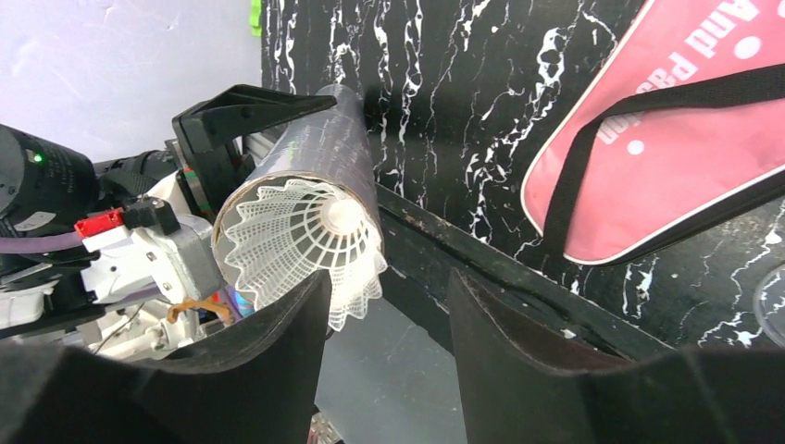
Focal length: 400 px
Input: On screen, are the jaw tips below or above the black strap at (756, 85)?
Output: below
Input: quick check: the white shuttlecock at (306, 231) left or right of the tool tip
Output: left
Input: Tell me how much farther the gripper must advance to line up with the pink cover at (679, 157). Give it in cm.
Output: 12.1 centimeters
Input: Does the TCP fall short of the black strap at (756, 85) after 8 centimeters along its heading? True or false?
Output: true
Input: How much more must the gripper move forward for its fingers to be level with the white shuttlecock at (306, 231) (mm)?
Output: 38 millimeters
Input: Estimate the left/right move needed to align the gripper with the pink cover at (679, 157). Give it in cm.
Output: right by 18.8 centimeters
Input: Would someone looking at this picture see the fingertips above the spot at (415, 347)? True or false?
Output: true
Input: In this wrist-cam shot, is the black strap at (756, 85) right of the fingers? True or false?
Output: true
